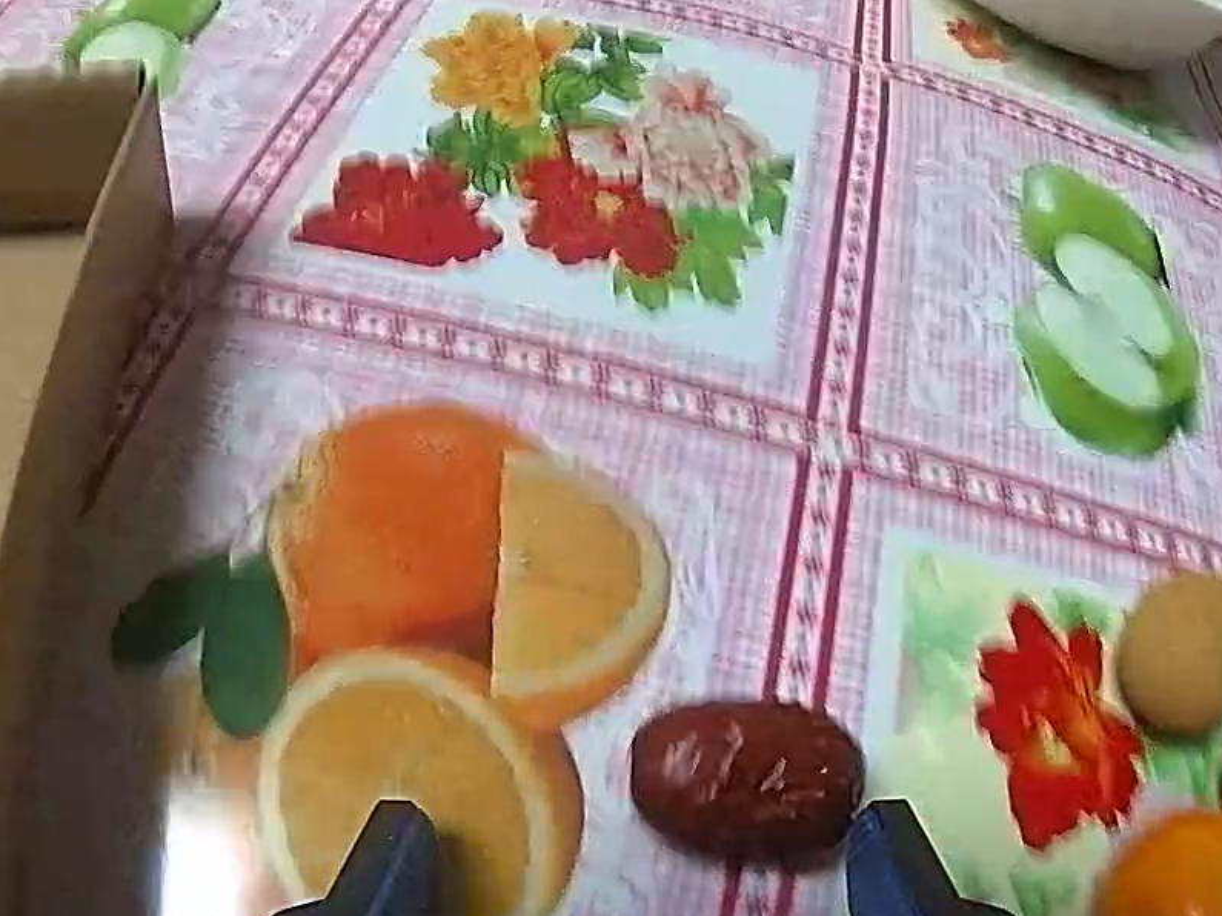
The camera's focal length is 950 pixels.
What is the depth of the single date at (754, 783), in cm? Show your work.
True size ≈ 3.1 cm
Endpoints: (628, 774), (861, 792)
Size in pixels = √((861 - 628)² + (792 - 774)²) = 234 px
Distance = focal length · true size / size in pixels = 950 · 3.1 / 234 = 12.6 cm
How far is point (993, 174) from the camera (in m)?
0.202
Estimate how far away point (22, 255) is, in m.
0.153
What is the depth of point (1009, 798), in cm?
13.9
